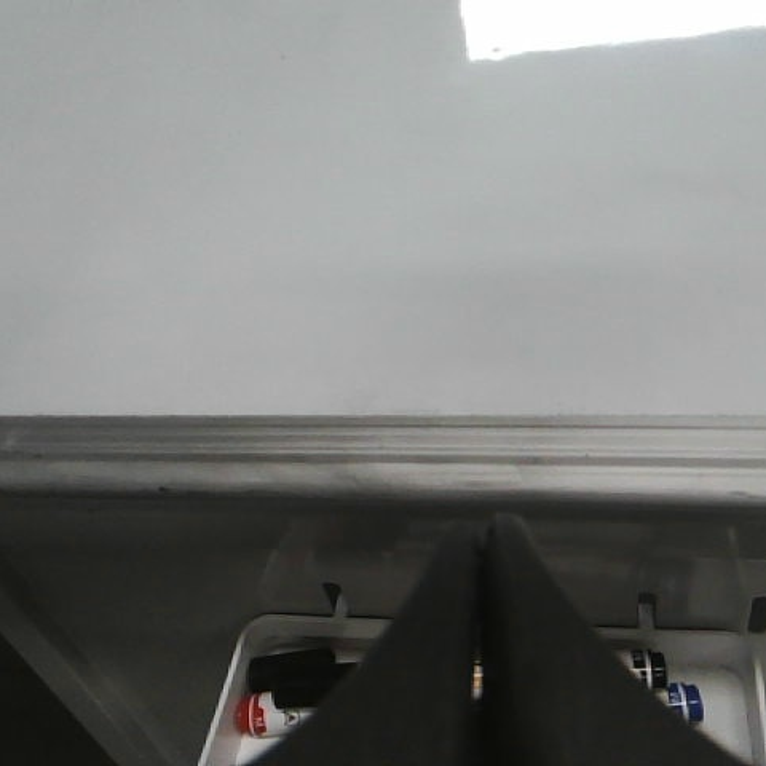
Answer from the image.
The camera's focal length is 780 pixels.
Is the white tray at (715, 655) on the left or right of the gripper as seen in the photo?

Right.

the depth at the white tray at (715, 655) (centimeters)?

Approximately 30.5 cm.

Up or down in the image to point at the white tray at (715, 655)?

Down.

